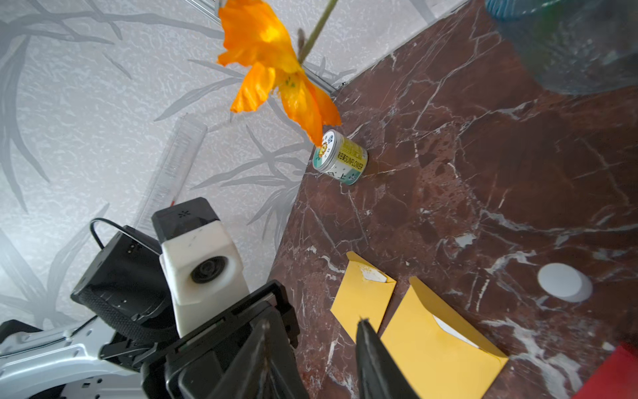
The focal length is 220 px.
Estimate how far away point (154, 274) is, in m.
0.184
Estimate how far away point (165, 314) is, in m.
0.195
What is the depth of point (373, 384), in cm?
6.9
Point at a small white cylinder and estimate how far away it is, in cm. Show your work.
Position in the image: (563, 281)
Opposite edges: (558, 297), (572, 267)
Span in the image = √((572 - 558)² + (297 - 267)²) = 33 px
True span ≈ 2.3 cm
Distance from the camera = focal length × true span / span in the image = 220 × 2.3 / 33 = 15.3 cm
